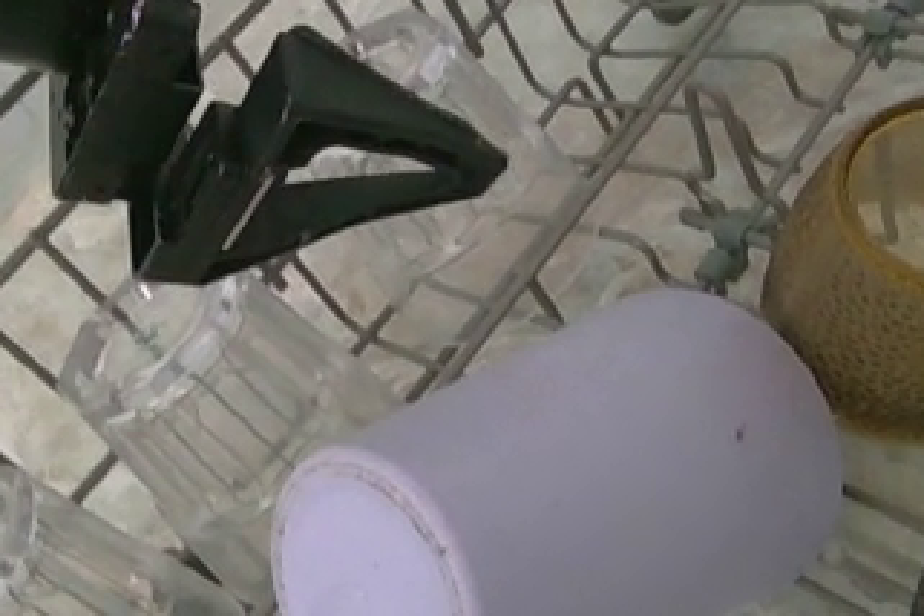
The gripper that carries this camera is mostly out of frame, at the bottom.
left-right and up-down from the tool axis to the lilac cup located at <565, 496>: 41 mm right, 82 mm down.
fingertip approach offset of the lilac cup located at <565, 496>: 104 mm.
